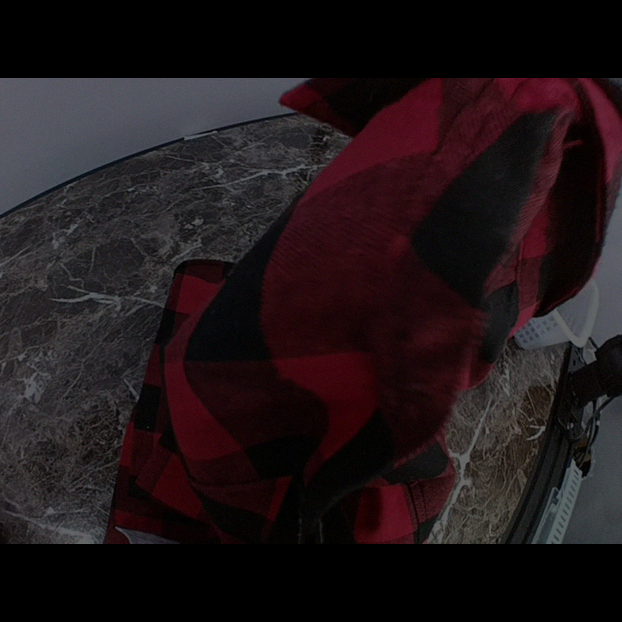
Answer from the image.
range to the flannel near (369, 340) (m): 0.063
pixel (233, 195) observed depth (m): 0.422
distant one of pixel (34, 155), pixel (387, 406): pixel (34, 155)
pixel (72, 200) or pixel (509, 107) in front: pixel (509, 107)
